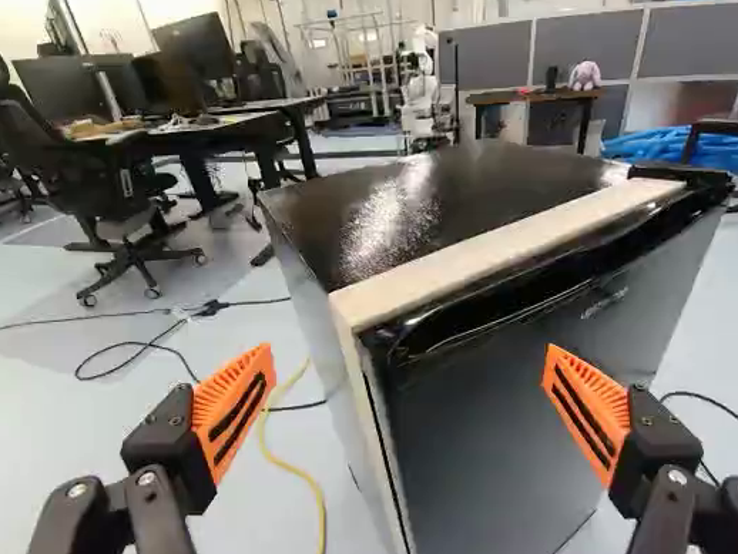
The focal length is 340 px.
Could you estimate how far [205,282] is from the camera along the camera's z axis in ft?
6.735

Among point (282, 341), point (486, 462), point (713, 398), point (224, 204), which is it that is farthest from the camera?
point (224, 204)

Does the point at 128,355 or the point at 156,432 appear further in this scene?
the point at 128,355

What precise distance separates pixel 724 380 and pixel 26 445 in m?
2.343

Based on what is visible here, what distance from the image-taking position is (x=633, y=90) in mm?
2734

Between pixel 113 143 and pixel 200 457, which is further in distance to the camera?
pixel 113 143

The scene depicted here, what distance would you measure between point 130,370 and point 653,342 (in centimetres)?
174.9

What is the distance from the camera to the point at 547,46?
276.5 centimetres

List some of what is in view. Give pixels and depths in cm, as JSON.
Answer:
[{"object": "closed fridge door", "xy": [509, 425], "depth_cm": 31.8}]

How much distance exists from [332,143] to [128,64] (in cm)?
326.0

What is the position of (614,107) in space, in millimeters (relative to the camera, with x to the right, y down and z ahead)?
(2242, -1554, 2841)

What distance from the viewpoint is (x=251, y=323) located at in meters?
1.632

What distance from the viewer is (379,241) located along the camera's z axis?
332mm

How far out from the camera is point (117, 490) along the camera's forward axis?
11.3 cm

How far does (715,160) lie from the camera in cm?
232.4

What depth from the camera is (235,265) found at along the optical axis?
86.27 inches

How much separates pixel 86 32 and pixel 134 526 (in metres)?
6.944

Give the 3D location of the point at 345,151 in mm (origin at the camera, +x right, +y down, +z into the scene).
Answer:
(-291, -1664, 4607)
